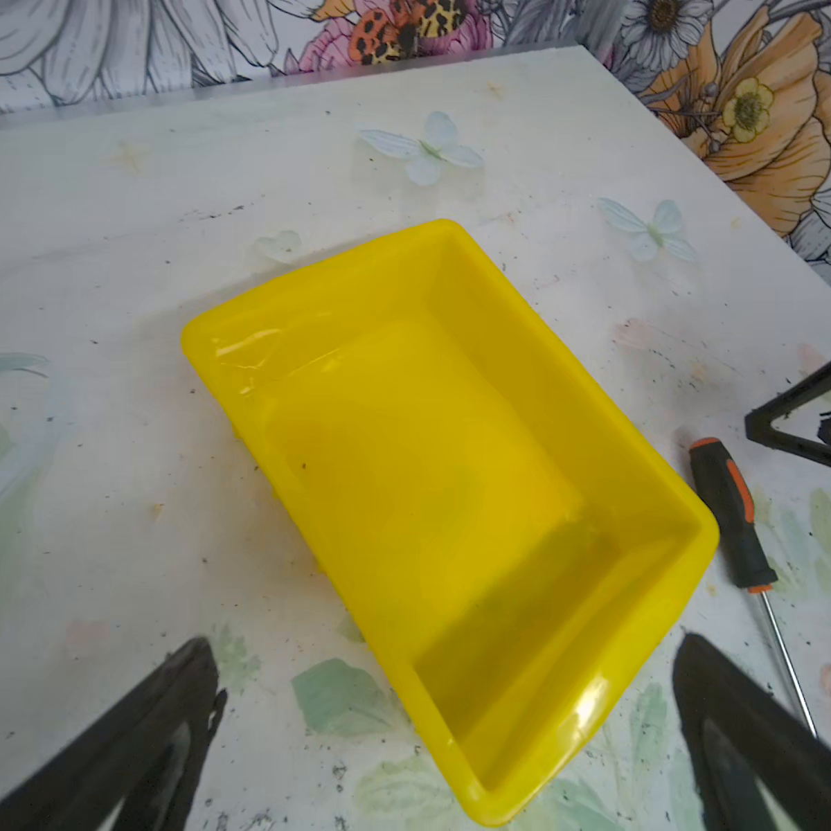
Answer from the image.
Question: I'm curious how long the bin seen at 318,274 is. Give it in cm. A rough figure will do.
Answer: approx. 25 cm

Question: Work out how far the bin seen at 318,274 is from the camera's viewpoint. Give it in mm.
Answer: approx. 259 mm

